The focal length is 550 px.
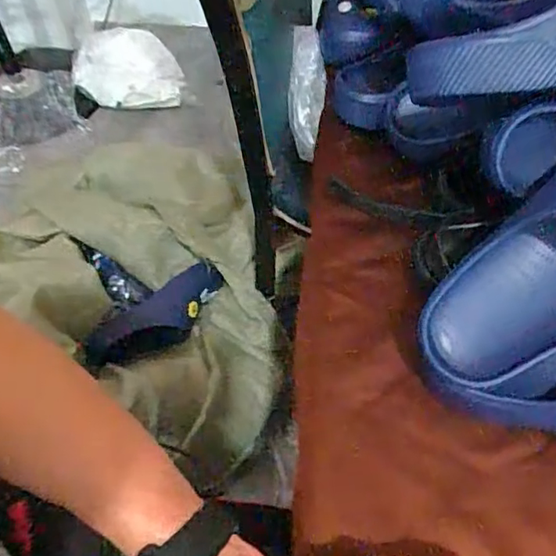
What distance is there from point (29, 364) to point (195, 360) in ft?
2.181

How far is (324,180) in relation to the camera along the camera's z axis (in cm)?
75.6

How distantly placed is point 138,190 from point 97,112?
21.95 inches

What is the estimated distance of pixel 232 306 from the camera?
1038 mm

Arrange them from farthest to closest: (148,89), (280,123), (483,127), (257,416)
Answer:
(148,89) → (257,416) → (280,123) → (483,127)

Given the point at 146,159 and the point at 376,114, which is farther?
the point at 146,159

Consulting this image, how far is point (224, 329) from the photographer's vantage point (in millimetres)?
1035

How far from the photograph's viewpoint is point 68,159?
1420 mm

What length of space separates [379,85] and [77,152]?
3.374 ft

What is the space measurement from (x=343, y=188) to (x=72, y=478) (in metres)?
0.536

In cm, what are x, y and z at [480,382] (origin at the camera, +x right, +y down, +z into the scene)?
(14.6, 7.5, 38.9)

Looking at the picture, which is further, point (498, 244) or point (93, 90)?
point (93, 90)

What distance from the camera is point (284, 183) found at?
792mm

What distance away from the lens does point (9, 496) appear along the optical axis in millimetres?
502

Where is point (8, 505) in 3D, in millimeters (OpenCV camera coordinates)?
(-223, 189, 499)

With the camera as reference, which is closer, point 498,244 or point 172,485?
point 172,485

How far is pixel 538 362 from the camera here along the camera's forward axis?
1.220 ft

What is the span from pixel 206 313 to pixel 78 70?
912 mm

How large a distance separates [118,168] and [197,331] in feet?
1.439

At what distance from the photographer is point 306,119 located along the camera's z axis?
71.5 centimetres

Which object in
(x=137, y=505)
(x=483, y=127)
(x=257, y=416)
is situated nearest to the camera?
(x=137, y=505)

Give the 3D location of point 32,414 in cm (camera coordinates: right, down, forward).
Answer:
(-12.6, 7.0, 30.6)

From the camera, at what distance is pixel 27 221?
43.69 inches
